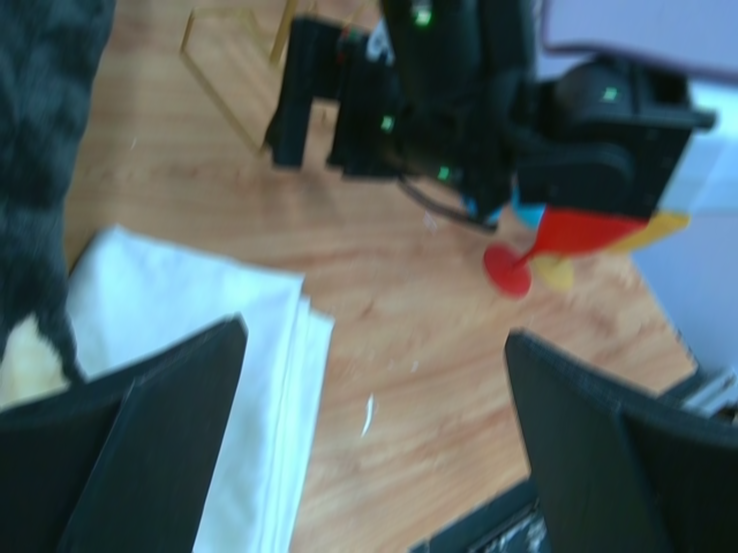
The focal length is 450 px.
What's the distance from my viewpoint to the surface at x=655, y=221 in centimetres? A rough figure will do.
47
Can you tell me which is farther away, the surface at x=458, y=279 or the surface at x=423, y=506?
surface at x=458, y=279
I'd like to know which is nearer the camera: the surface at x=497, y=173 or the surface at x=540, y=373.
surface at x=540, y=373
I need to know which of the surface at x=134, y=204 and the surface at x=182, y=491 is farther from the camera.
surface at x=134, y=204
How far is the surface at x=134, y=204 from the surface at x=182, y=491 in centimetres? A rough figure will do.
34
